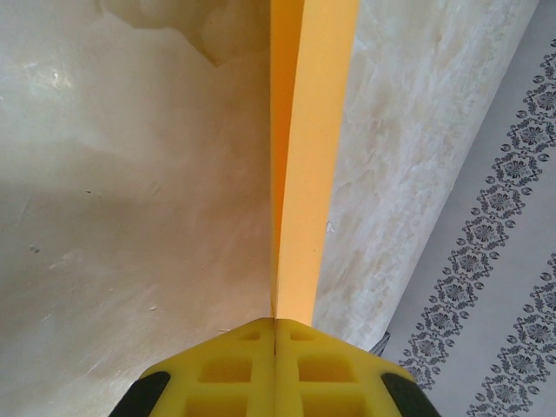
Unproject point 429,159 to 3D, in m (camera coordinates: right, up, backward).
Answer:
(0.164, 0.054, -0.355)

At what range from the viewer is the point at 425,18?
20.4 centimetres

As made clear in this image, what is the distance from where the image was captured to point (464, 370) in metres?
0.60

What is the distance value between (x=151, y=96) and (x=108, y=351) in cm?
8.1

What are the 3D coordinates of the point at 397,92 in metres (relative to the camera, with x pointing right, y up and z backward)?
(0.079, 0.075, -0.214)

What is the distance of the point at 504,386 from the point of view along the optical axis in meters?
0.57

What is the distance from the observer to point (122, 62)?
78 mm

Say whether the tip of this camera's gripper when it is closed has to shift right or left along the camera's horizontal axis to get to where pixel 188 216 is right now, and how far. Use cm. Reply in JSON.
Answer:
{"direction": "left", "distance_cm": 2.9}

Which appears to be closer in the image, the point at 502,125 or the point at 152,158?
the point at 152,158

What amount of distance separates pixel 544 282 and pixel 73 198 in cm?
67.7

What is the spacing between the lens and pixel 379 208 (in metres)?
0.28

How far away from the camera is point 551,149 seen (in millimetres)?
542

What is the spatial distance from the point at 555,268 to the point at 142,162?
2.175ft

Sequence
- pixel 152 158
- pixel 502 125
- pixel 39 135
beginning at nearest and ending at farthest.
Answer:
1. pixel 39 135
2. pixel 152 158
3. pixel 502 125

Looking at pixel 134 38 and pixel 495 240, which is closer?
pixel 134 38

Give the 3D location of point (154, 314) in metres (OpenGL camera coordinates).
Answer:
(-0.041, -0.036, -0.120)

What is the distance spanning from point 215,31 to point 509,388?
71.1cm

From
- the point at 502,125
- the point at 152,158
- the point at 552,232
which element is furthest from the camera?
the point at 502,125

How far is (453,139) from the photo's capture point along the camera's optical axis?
1.350 feet

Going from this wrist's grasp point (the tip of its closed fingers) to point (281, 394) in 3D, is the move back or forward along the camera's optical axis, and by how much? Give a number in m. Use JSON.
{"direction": "back", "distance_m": 0.036}

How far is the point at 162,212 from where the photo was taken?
10.5 cm

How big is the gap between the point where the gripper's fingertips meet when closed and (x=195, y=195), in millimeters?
51

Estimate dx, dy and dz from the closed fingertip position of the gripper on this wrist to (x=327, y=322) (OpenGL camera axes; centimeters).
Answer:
(4.6, -6.1, -19.9)

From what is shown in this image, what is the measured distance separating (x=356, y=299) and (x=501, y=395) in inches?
17.13

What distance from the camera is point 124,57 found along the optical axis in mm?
78

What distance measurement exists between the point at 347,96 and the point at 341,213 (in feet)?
0.26
